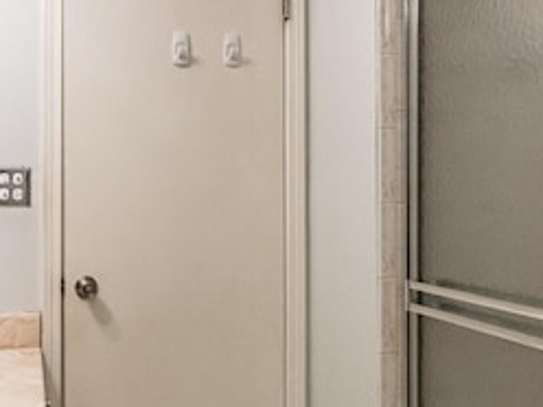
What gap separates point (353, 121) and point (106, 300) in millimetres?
911

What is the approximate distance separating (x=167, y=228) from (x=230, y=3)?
0.74 m

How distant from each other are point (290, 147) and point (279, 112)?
0.39 feet

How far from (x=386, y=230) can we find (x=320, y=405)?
680mm

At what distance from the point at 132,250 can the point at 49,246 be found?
248mm

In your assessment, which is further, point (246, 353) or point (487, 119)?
point (246, 353)

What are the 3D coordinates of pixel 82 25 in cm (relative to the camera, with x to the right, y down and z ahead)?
(-58, -54, 204)

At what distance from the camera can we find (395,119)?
1.84 m

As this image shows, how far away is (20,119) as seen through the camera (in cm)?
200

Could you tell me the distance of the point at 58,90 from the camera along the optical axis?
2.01m

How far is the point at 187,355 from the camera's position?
215cm

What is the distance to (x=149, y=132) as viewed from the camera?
2099 mm

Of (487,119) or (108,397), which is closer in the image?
(487,119)

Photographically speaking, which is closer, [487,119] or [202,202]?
[487,119]

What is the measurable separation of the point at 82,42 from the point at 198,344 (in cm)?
100

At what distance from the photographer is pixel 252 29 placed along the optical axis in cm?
220

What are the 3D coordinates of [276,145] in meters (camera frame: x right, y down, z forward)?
(0.01, -0.19, 2.23)

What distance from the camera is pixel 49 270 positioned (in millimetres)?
2009

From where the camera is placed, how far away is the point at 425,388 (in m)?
1.82

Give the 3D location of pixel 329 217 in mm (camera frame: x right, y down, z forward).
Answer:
(171, 42, 2123)

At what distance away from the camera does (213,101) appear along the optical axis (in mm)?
2157
